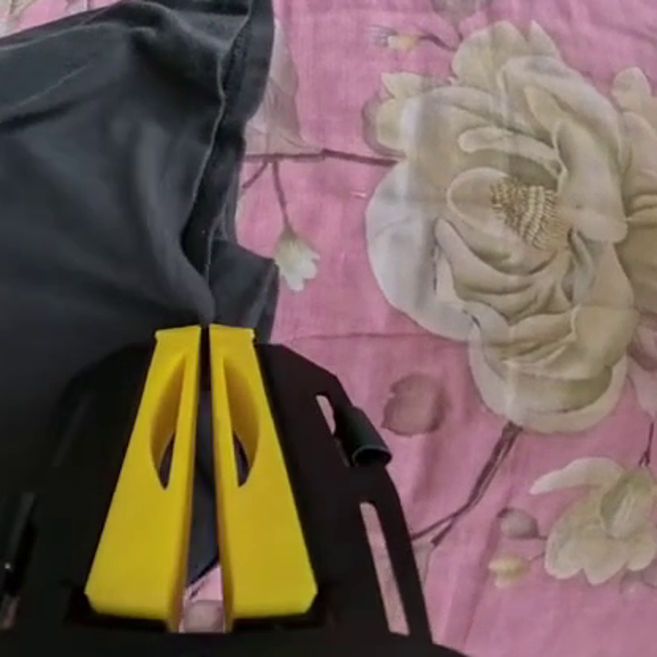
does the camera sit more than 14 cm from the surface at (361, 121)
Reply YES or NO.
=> YES.
